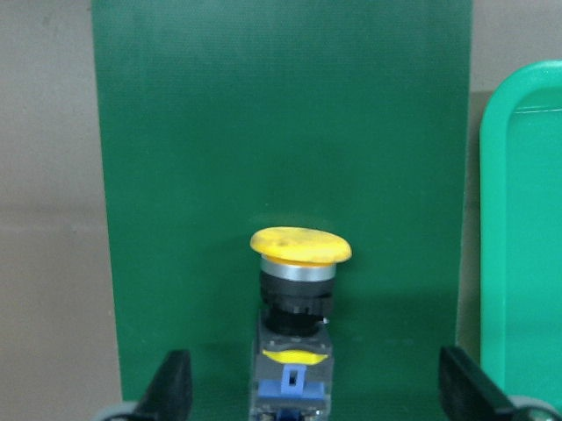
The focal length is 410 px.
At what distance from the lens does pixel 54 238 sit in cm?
23.2

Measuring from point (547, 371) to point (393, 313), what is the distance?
0.526 ft

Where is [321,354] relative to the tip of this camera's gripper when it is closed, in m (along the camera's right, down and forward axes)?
(0.003, -0.004, -0.006)

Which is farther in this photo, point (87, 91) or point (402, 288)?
point (87, 91)

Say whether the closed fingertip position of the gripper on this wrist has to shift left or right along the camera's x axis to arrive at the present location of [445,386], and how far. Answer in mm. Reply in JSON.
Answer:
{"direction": "right", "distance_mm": 45}

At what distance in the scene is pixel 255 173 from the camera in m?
0.163

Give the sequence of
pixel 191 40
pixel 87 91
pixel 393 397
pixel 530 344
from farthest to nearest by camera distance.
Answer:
pixel 530 344 > pixel 87 91 > pixel 393 397 > pixel 191 40

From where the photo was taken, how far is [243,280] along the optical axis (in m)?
0.168

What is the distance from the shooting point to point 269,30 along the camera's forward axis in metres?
0.155

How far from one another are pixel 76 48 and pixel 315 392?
0.211m

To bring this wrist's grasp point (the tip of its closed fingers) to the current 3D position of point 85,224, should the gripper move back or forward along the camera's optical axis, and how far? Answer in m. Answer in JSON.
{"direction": "forward", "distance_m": 0.072}

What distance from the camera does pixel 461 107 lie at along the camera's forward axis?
0.164 meters

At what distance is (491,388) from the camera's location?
0.115 m

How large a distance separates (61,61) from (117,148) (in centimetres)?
10.1

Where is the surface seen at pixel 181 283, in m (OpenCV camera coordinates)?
(-0.043, 0.031, 0.167)

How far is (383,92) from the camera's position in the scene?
162mm

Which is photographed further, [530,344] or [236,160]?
[530,344]

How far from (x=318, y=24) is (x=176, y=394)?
14.0 centimetres

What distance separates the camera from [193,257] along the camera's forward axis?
0.543 ft

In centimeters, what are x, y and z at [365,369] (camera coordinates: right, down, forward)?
(3.5, 7.1, 17.8)

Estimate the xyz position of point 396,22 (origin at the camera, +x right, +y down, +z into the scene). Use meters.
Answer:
(0.043, -0.072, 0.158)

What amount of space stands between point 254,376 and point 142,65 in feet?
0.414

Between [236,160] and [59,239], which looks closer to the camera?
[236,160]

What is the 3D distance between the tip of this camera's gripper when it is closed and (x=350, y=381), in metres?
0.030

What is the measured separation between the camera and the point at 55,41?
218 millimetres

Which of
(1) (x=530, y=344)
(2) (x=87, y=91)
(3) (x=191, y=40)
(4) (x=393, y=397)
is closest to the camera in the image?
(3) (x=191, y=40)

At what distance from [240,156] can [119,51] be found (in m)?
0.060
